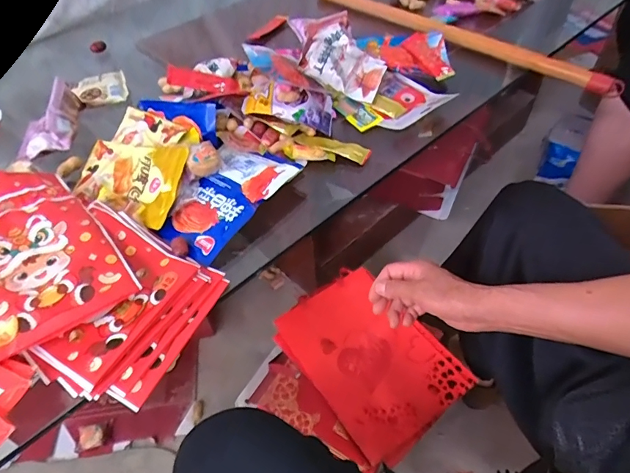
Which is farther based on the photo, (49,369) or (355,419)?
(355,419)

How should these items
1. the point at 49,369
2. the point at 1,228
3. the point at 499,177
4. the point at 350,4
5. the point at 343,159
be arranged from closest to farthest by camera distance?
the point at 49,369 → the point at 1,228 → the point at 343,159 → the point at 350,4 → the point at 499,177

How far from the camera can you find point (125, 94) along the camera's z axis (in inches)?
27.60

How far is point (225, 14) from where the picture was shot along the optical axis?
1119mm

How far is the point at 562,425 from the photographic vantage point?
391 mm

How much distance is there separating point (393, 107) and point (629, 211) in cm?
45.2

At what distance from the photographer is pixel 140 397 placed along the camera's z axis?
39.1 cm

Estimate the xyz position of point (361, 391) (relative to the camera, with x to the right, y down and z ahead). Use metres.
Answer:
(0.068, 0.225, 0.621)

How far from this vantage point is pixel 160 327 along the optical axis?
0.417 meters

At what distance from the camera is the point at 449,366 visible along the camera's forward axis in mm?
653

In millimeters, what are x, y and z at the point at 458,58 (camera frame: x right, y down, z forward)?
(237, -294, 707)

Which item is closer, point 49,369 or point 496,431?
point 49,369

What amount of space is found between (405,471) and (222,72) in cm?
74.4

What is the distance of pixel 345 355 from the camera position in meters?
0.676

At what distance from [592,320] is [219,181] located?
1.374 feet

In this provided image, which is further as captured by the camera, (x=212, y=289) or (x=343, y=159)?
(x=343, y=159)

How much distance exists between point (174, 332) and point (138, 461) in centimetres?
51.6

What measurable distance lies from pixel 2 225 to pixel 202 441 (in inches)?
12.11

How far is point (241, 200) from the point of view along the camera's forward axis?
500 millimetres

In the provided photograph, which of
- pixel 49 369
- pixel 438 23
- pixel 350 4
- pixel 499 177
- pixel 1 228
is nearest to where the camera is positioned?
pixel 49 369

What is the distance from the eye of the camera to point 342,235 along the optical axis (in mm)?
978

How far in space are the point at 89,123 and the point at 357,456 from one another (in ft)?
2.134

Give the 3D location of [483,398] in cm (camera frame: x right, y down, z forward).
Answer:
(32.2, 30.9, 81.6)
